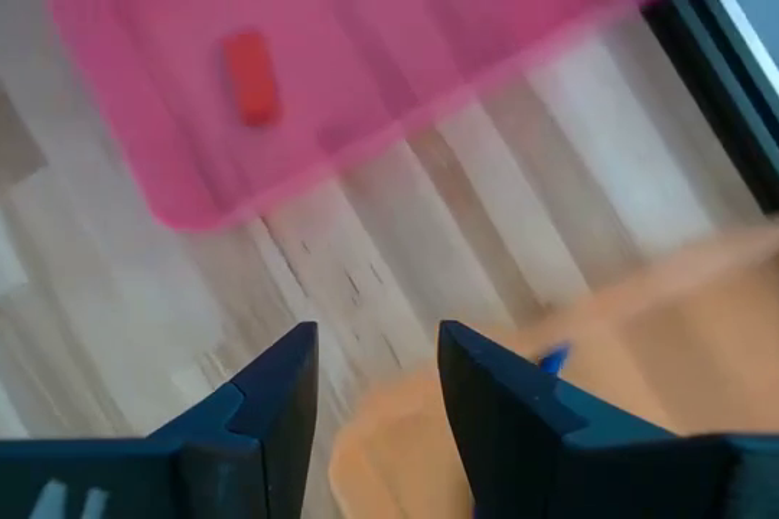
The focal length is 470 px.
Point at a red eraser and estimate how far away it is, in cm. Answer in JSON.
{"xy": [248, 62], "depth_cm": 25.1}
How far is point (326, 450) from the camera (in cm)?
25.9
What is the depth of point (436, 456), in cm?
25.5
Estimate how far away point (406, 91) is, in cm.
25.7
